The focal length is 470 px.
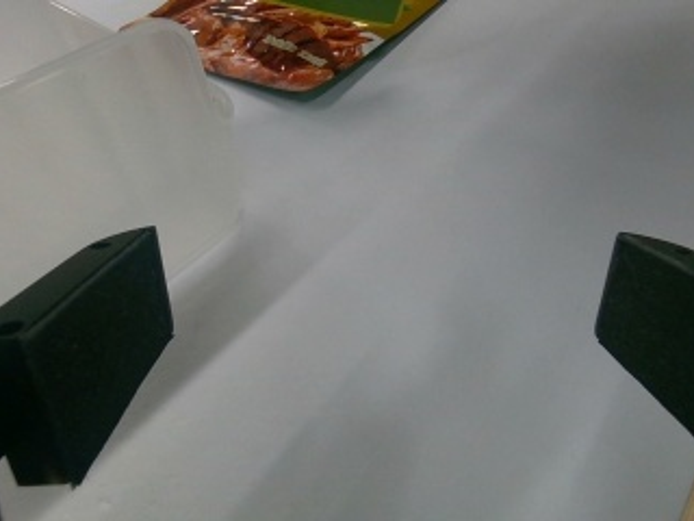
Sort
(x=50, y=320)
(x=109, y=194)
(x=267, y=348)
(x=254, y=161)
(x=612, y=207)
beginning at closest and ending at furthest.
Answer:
(x=50, y=320), (x=109, y=194), (x=267, y=348), (x=612, y=207), (x=254, y=161)

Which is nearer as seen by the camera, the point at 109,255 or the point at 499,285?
the point at 109,255

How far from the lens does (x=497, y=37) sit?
291 millimetres

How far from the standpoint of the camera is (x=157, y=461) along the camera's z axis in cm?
14.1

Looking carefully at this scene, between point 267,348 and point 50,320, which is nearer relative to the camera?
point 50,320

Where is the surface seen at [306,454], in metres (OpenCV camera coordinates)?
(-0.012, 0.058, 0.140)

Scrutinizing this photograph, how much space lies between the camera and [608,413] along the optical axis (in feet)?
0.470

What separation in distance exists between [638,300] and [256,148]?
0.187m

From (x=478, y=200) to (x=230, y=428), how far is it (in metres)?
0.135

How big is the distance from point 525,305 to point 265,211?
0.112m

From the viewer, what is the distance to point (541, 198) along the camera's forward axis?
0.203 m

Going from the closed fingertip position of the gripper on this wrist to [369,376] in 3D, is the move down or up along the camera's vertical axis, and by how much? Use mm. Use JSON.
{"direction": "down", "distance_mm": 36}

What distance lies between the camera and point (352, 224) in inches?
7.80

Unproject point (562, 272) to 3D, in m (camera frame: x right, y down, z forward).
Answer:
(0.082, 0.005, 0.178)

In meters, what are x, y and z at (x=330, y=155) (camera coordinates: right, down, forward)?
(-0.008, -0.051, 0.227)

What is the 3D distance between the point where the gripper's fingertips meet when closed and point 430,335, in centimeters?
6.0

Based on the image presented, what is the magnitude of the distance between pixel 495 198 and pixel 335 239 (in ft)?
0.239

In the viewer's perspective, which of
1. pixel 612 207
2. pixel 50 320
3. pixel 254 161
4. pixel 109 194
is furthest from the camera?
pixel 254 161

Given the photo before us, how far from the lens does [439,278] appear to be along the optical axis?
0.179 metres

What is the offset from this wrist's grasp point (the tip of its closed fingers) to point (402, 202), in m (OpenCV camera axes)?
(0.013, -0.027, 0.094)

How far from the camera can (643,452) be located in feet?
0.445

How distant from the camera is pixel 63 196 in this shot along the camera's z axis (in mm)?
125

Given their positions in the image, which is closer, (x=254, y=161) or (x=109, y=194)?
(x=109, y=194)

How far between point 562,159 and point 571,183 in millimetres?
16

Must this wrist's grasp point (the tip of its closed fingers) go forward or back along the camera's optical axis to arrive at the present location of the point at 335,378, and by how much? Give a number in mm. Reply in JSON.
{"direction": "forward", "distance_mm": 44}

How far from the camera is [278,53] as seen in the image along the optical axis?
0.891ft

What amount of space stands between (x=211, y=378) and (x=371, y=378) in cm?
5.3
